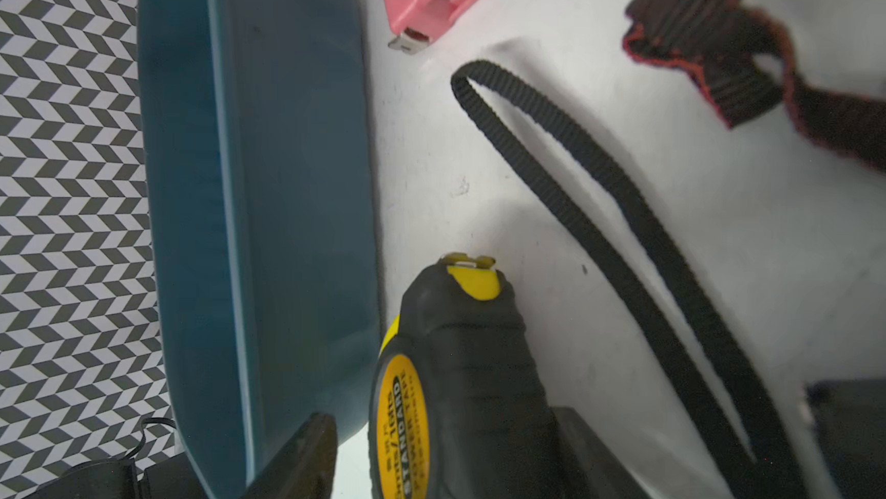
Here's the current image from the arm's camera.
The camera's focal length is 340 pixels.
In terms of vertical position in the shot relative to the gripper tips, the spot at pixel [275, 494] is further down.
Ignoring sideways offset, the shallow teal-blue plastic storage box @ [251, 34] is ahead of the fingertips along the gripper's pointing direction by 5 centimeters.
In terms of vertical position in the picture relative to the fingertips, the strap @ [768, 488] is further down.
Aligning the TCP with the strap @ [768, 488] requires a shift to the right.
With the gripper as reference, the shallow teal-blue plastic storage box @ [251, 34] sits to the left.
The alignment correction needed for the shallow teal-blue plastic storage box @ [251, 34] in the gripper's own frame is 5 centimeters left and 9 centimeters up.
